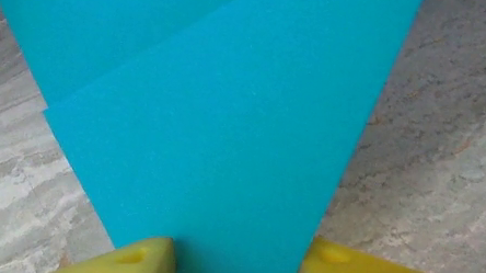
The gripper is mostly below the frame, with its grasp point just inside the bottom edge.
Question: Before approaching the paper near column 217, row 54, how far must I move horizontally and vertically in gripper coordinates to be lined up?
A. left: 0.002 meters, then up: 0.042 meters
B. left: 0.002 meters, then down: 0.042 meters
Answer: A

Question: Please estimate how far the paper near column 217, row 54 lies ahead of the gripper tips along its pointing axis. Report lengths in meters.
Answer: 0.013 meters.

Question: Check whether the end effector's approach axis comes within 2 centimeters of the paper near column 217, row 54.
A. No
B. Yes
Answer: A

